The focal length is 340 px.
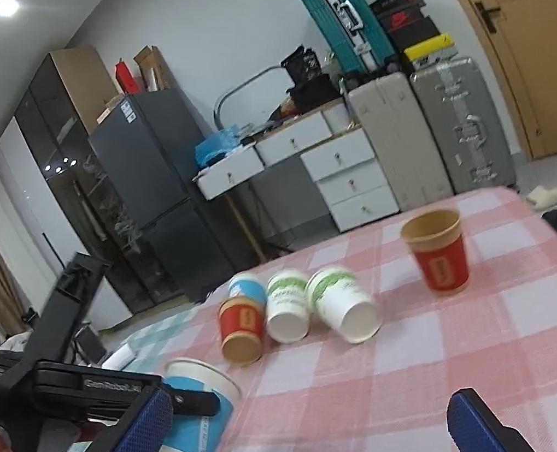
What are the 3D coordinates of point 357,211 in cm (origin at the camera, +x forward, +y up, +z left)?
(180.0, 8.6, -42.4)

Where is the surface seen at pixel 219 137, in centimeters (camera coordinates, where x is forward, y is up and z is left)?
(211.6, 58.7, 38.3)

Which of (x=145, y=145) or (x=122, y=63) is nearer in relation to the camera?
(x=145, y=145)

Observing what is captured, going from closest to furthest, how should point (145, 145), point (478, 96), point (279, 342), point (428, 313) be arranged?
point (428, 313)
point (279, 342)
point (478, 96)
point (145, 145)

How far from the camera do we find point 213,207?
7.147ft

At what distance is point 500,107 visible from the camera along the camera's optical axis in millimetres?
1703

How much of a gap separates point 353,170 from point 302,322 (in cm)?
140.0

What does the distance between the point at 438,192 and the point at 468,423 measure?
5.603 feet

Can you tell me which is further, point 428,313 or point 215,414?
point 428,313

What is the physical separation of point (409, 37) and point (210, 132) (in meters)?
1.463

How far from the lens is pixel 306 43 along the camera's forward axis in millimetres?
1916

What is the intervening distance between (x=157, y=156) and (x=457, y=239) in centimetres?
195.4

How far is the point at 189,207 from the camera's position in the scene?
2.057 metres

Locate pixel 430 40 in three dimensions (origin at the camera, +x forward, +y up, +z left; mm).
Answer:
(1405, 1001, -721)

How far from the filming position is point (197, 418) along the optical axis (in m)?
0.186

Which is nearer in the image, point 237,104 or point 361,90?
point 361,90

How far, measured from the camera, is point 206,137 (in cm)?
235.6

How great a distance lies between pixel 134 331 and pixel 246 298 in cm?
247.3

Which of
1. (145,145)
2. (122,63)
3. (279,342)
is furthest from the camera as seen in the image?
(122,63)

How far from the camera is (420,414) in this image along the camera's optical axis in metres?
0.228

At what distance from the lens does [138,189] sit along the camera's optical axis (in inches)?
83.11

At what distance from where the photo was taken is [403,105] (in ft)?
4.855

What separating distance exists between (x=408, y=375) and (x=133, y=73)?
9.349ft
